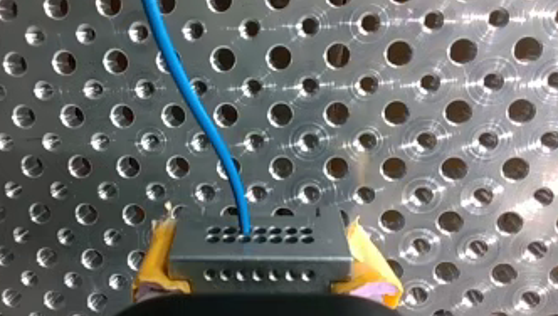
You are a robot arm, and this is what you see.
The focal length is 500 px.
Point (409, 162) is at a depth of 18 centimeters.
The segment joining point (471, 14) and point (256, 91) has a length of 8 centimeters.
Point (217, 207) has a depth from the camera of 19 centimeters.
Between point (103, 64) and point (488, 100), the distance is 14 centimeters.
The camera sees point (311, 100) at a depth of 18 centimeters.
Seen from the camera, point (488, 100) lies at a depth of 17 centimeters.
